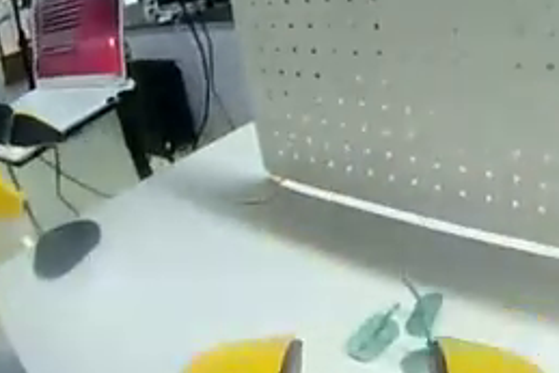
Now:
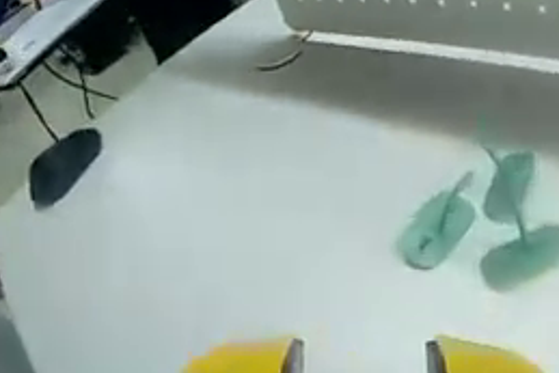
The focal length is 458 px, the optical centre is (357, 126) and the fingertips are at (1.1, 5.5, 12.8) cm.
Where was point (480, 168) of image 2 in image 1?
[405, 301]
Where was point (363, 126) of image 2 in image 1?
[321, 259]
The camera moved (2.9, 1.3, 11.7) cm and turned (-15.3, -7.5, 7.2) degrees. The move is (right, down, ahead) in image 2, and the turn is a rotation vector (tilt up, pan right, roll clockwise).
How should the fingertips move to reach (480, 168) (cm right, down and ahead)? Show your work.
Match in image 1: (405, 301)
Lens distortion: small
With the camera's turn undone = (405, 301) rotated by (15.3, 7.5, -7.2) degrees = (476, 163)
Parallax in y = 163 - 168 = -5 px, too small to triangulate
Estimated depth ≈ 25.5 cm
Right of the camera ≈ 7.1 cm
Down from the camera ≈ 2.4 cm
From the fingertips = (right, down, depth) - fingertips = (7.1, 2.4, 25.5) - (1.1, 5.5, 12.8) = (6.0, -3.1, 12.7) cm
Would closing now pinch that exact spot? no
